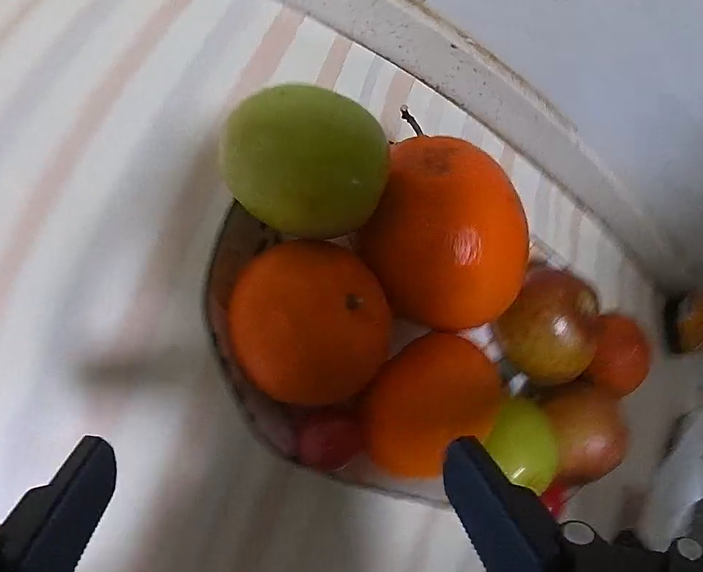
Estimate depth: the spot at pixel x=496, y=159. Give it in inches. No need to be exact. about 12 inches
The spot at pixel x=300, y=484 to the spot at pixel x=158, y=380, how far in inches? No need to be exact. about 3 inches
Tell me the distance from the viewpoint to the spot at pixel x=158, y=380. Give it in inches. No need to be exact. about 7 inches
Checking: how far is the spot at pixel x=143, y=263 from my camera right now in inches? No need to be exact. about 7 inches
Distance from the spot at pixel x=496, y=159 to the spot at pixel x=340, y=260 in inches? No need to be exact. about 8 inches
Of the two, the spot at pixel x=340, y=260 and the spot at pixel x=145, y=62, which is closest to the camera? the spot at pixel x=340, y=260
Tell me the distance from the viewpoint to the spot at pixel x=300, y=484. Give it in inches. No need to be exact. about 8 inches
